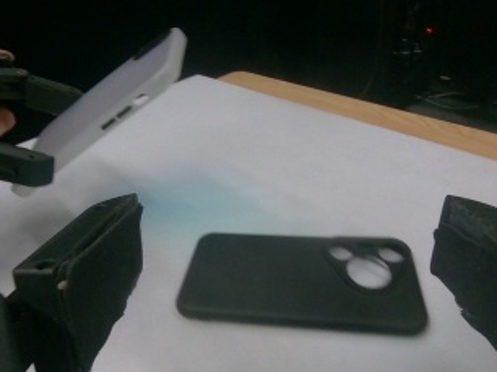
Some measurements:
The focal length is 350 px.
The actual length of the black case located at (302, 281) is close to 6.3 inches.
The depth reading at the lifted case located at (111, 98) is 8.2 inches.
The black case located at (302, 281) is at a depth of 9.6 inches.
